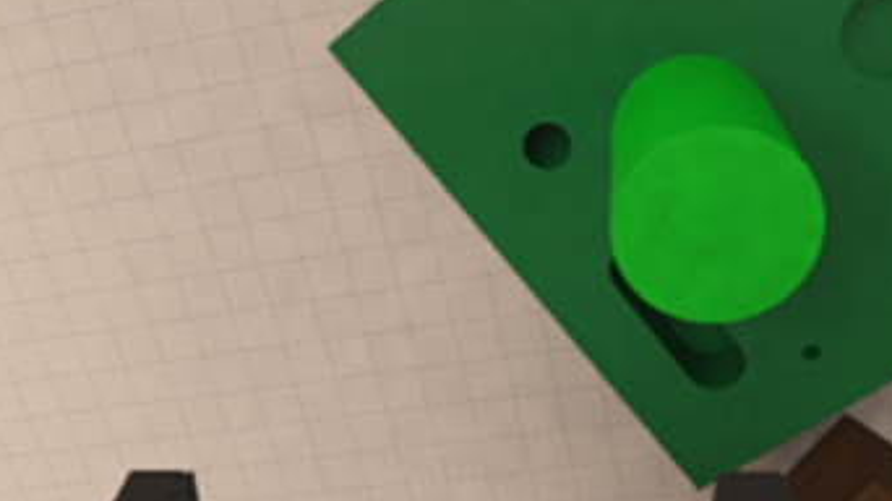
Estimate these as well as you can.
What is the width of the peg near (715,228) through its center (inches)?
Approximately 1.3 inches
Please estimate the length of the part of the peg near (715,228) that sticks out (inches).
Approximately 2.3 inches
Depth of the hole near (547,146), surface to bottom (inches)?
Approximately 0.6 inches
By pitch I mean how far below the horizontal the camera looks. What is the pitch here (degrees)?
Approximately 67°
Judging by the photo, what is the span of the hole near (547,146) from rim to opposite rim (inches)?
Approximately 0.4 inches
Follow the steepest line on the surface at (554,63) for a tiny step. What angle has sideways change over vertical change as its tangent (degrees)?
Approximately 90°
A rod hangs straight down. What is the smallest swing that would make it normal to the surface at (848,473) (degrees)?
Approximately 90°
